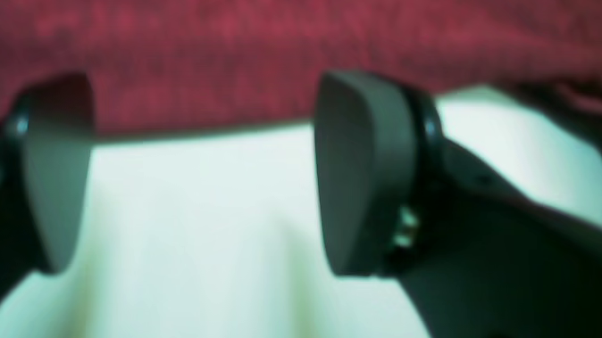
### Camera-to-spot at <131, 36> range?
It's roughly 6.1in from the lens.

### Camera-to-spot at <293, 126> range?
It's roughly 7.1in from the lens.

### Camera-to-spot at <593, 95> range?
It's roughly 9.1in from the lens.

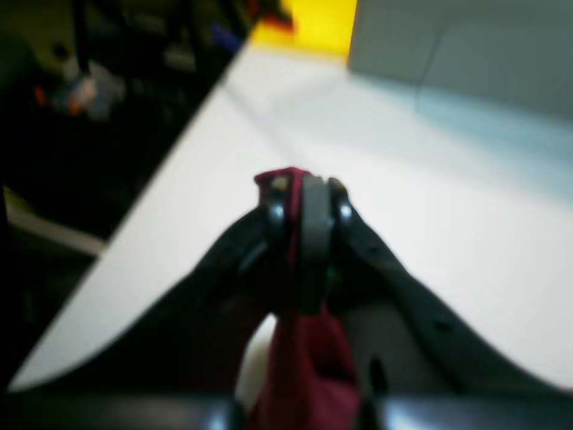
### Camera-to-spot at <527, 263> range?
It's roughly 12.8in from the lens.

### Camera-to-spot at <368, 350> range?
It's roughly 3.2in from the lens.

### Camera-to-spot at <13, 61> range?
It's roughly 14.8in from the lens.

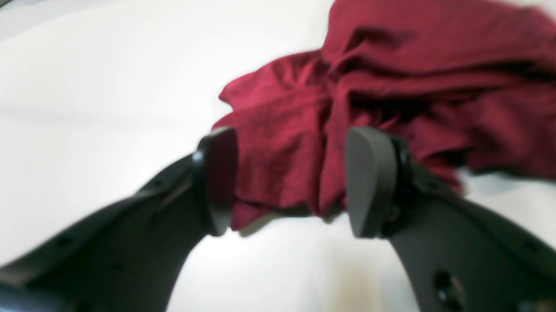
### Camera-to-spot at <394, 97> range?
It's roughly 8.3in from the lens.

### Camera-to-spot at <239, 298> range?
It's roughly 6.9in from the lens.

### Camera-to-spot at <125, 195> range?
It's roughly 8.9in from the lens.

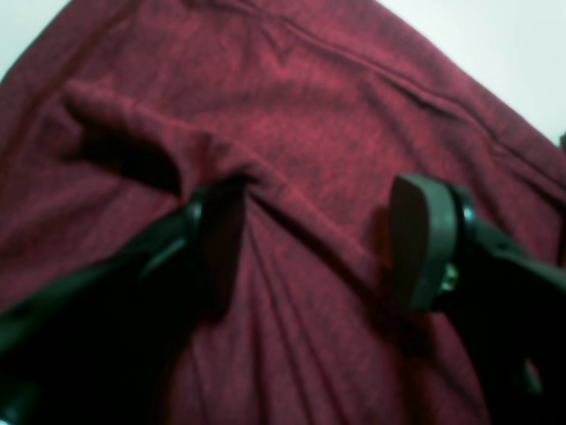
### Camera-to-spot at <405, 116> range?
It's roughly 5.2in from the lens.

### Camera-to-spot at <345, 226> range?
It's roughly 4.8in from the lens.

### Camera-to-spot at <368, 176> range?
It's roughly 5.1in from the lens.

